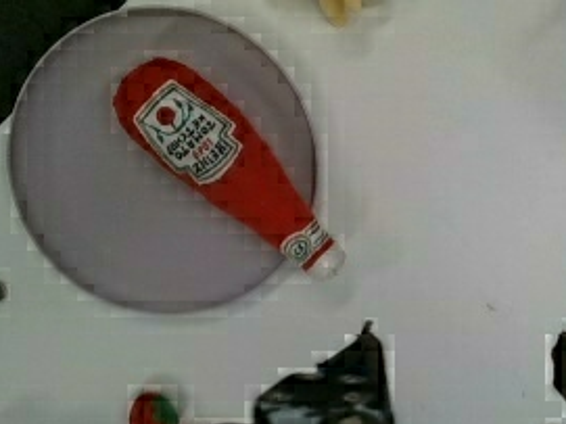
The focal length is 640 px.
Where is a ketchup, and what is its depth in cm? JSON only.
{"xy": [226, 174], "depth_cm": 46.6}
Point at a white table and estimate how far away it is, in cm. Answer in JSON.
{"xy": [521, 189], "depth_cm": 52.5}
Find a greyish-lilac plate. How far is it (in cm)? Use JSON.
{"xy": [92, 228], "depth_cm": 51.8}
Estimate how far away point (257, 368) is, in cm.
51.6
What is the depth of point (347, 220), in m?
0.522
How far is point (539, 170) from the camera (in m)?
0.526
